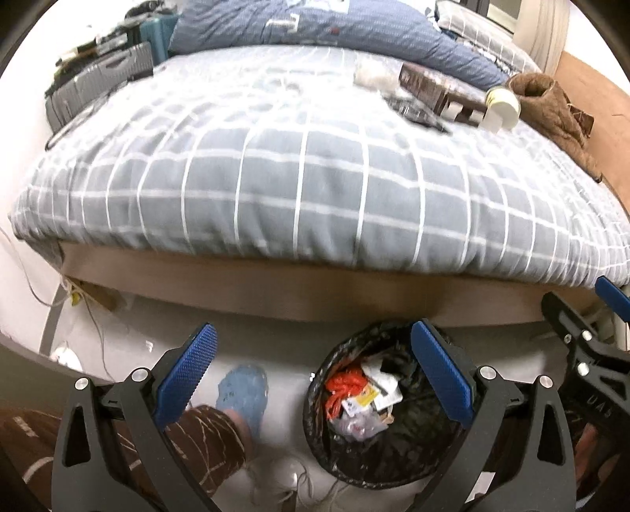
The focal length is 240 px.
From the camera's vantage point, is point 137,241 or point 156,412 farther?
point 137,241

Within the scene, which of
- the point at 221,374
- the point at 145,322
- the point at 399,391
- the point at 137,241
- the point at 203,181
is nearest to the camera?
the point at 203,181

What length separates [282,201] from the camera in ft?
0.574

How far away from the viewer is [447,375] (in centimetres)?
7.2

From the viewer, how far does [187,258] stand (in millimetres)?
246

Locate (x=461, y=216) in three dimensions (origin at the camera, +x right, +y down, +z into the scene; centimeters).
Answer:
(12.5, -3.6, 17.4)

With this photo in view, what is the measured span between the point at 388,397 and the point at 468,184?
19.63 inches

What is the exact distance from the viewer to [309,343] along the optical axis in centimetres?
60.1

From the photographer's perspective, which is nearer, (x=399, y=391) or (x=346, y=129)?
(x=346, y=129)

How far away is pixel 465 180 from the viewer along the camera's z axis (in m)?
0.178

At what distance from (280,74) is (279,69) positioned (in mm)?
43

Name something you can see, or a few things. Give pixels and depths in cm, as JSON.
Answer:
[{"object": "blue slipper", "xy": [244, 390], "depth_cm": 48.7}]

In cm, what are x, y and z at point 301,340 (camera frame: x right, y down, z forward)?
(-2.9, 21.2, 60.4)

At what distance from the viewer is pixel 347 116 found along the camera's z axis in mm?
209

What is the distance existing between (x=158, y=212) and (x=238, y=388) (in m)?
0.462

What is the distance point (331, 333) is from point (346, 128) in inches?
20.80

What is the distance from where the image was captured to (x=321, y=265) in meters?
0.233

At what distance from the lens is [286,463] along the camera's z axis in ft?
1.390
